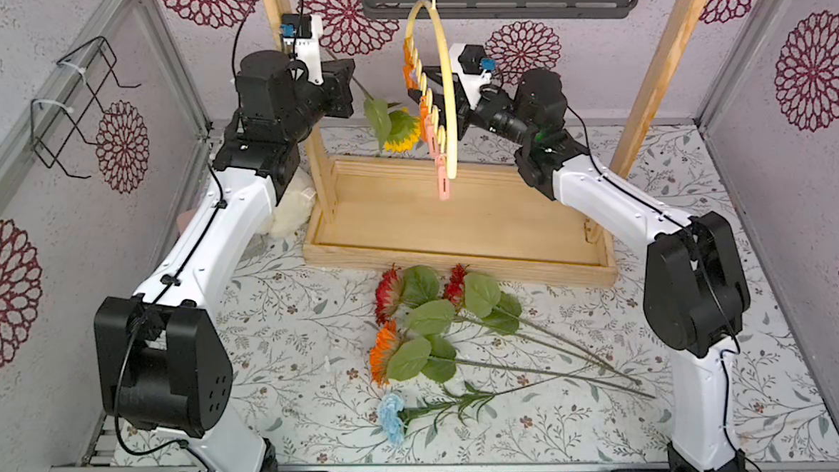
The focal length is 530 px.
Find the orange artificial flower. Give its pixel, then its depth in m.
(394, 356), 0.821 m
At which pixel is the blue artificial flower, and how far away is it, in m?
(392, 415), 0.787 m
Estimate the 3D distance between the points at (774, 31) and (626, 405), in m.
0.774
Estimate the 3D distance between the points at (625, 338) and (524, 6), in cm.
61.0
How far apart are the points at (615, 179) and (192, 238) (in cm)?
47.9
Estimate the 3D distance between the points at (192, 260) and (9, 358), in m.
0.445
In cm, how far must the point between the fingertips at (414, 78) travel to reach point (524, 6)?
29.6
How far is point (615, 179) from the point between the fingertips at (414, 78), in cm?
32.9
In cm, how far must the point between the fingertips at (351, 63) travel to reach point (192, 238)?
38.9
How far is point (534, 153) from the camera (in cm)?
72.1
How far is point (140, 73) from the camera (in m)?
1.056
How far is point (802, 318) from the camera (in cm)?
97.5
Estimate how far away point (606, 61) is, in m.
1.160
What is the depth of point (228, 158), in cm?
60.2
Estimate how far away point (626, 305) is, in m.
0.955
